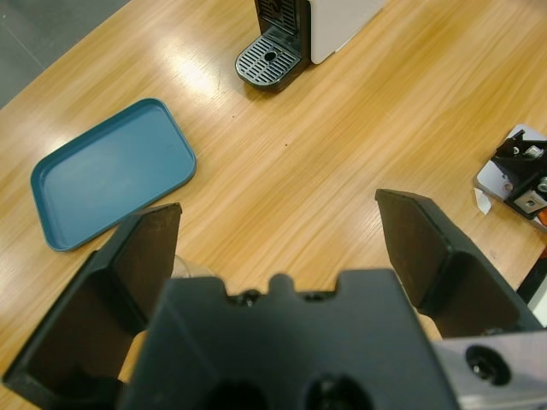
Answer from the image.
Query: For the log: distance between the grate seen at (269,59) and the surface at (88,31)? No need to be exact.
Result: 2.12 metres
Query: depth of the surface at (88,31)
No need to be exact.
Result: 1.69 metres
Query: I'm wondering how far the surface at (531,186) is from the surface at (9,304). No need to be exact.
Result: 0.68 metres
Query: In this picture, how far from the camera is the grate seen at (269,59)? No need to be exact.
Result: 0.38 metres
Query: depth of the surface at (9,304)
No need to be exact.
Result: 0.34 metres
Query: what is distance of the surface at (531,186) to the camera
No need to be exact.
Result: 0.28 metres
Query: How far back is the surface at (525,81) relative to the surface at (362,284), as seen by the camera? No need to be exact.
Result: 0.29 metres
